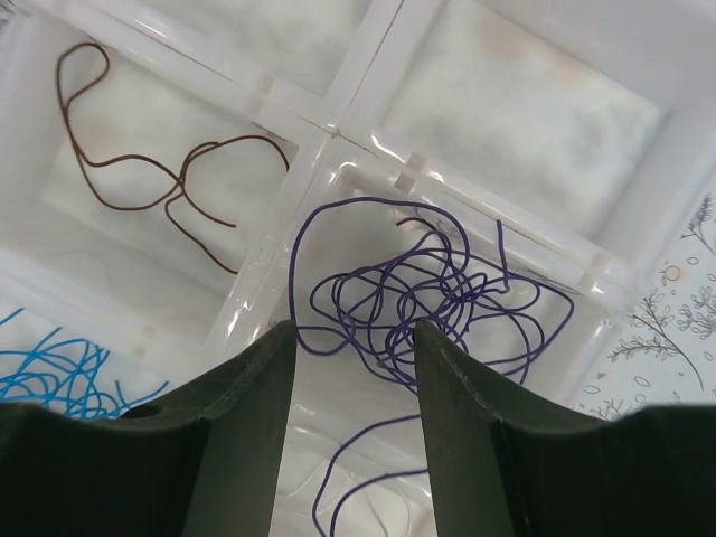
### Point [303, 171] is how far from the camera?
It's about 185 mm away.

### Point [234, 138] is how far from the camera?
It's about 245 mm away.

### Point [536, 84] is how far from the camera?
It's about 250 mm away.

### Point [200, 252] is how far from the camera?
It's about 266 mm away.

### Point [62, 258] is how far from the camera?
It's about 215 mm away.

